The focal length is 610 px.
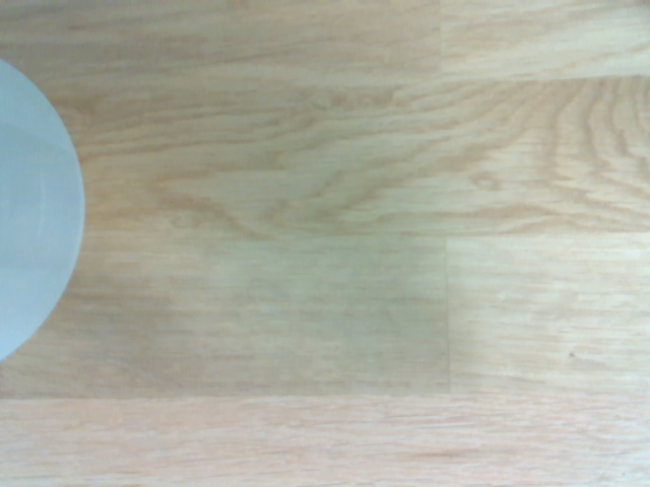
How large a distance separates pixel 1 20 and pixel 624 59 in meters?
0.209

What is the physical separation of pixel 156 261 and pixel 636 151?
16.2 cm

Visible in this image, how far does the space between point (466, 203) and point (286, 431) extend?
9.6cm

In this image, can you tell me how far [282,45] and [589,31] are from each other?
0.102 meters

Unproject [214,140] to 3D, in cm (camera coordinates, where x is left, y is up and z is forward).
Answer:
(3.7, 3.3, 20.7)

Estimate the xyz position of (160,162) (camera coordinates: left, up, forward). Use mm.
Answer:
(55, 25, 207)

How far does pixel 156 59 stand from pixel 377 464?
0.153 m

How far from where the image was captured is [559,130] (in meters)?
0.204

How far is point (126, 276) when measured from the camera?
20.6 cm

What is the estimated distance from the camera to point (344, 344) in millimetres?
203

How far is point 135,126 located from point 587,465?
0.605ft

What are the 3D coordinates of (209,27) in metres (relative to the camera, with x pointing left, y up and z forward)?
(0.039, 0.071, 0.209)

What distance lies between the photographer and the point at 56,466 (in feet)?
0.671

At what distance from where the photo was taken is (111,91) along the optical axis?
0.209 m

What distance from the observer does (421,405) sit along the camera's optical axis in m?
0.201

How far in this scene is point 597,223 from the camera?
0.202 meters

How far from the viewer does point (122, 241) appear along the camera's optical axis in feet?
0.678

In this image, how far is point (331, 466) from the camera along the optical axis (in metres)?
0.201
